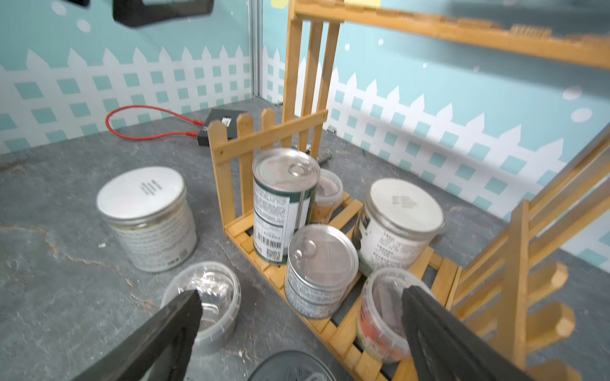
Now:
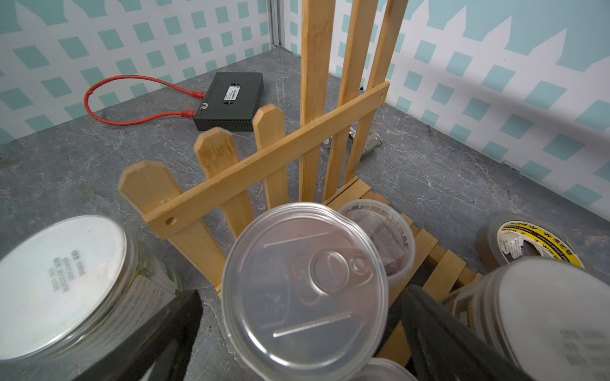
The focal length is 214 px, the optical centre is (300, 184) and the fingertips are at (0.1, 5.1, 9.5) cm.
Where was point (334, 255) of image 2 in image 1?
[299, 165]
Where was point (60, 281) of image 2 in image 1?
[148, 191]
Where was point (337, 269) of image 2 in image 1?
[300, 168]
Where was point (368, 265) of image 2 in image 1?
[313, 167]
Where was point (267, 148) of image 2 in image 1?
[267, 129]
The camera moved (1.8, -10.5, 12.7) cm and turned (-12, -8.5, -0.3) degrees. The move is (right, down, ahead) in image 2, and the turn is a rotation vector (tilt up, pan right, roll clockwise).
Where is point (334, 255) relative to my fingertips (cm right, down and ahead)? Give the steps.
Same point in image 1: (299, 165)
Lens distortion: small
Corrected for the turn = (299, 165) rotated by (12, 8.5, 0.3) degrees = (332, 118)
Shift in y = 118 − 255 = -137 px
Pixels from centre = 118 − 184 = -66 px
Depth = (focal length × move down − pixels from centre × move ahead) ÷ shift = (214 × (-10.5) − (-66) × 12.7) ÷ (-137) = (-2247 − (-838.2)) ÷ (-137) = -1408.8 ÷ (-137) = 10.3 cm
Right of the camera ≈ 1.6 cm
Down from the camera ≈ 3.2 cm
Offset = (right, down, depth) − fingertips = (1.6, 3.2, 10.3) − (0.1, 5.1, 9.5) = (1.5, -1.9, 0.8) cm
Would the fingertips close on that exact spot? no
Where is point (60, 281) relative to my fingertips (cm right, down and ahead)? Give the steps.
Same point in image 1: (148, 191)
Lens distortion: small
Corrected for the turn = (148, 191) rotated by (12, 8.5, 0.3) degrees = (190, 146)
Shift in y = 146 − 281 = -135 px
Pixels from centre = 146 − 184 = -38 px
Depth = (focal length × move down − pixels from centre × move ahead) ÷ shift = (214 × (-10.5) − (-38) × 12.7) ÷ (-135) = (-2247 − (-482.6)) ÷ (-135) = -1764.4 ÷ (-135) = 13.1 cm
Right of the camera ≈ -14.8 cm
Down from the camera ≈ 5.6 cm
Offset = (right, down, depth) − fingertips = (-14.8, 5.6, 13.1) − (0.1, 5.1, 9.5) = (-14.9, 0.5, 3.6) cm
Would the fingertips close on that exact spot? no
